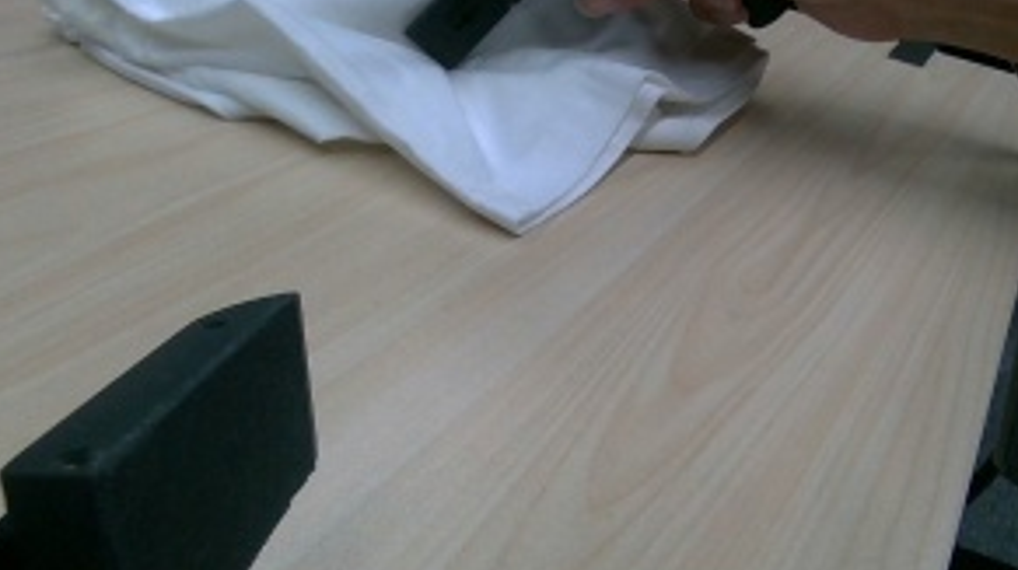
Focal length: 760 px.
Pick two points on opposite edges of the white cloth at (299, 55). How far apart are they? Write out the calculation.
Physical size ≈ 27.6 cm
Edge pixels: (44, 3), (706, 138)
Size in the image = √((706 − 44)² + (138 − 3)²) = 676 px
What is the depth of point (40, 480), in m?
0.059
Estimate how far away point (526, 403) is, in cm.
18.4
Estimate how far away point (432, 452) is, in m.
0.168
